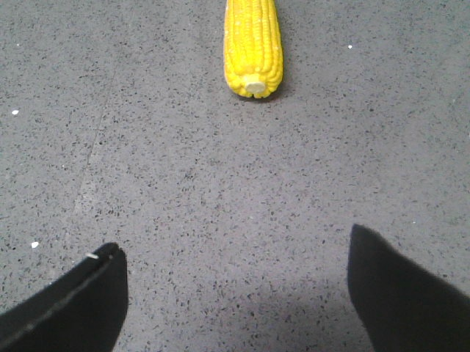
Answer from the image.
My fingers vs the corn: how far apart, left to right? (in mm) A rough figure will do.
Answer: That's 12 millimetres to the right.
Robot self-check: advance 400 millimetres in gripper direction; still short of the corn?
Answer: Nope
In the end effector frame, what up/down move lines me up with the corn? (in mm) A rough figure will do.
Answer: Moving 66 millimetres up aligns it.
